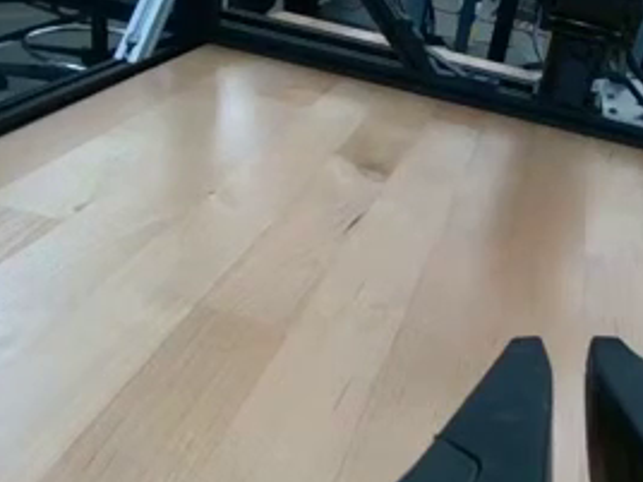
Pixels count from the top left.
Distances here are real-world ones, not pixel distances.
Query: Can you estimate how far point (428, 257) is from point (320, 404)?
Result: 5.9 in
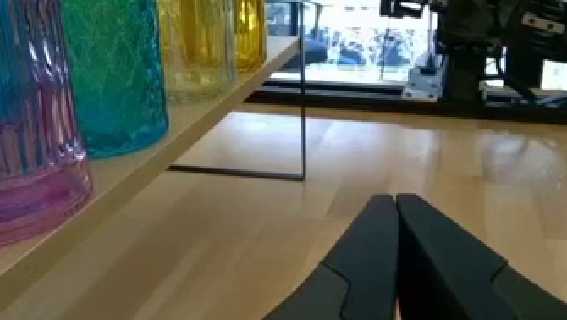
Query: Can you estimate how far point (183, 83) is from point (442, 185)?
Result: 11.9 in
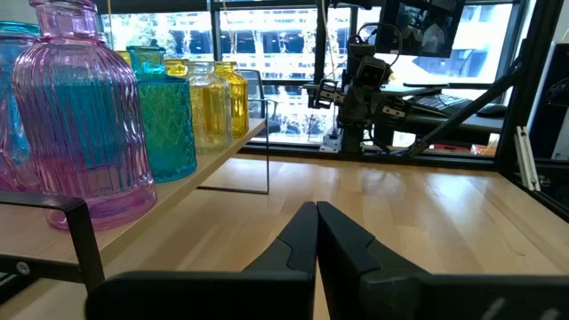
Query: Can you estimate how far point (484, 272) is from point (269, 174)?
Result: 17.0 in
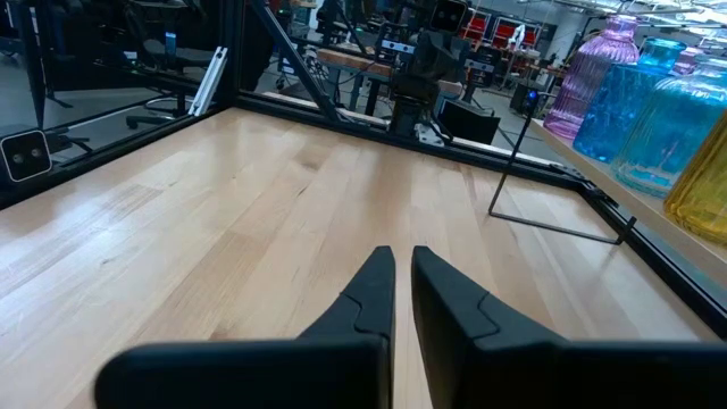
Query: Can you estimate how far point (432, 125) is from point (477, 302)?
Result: 28.0 in
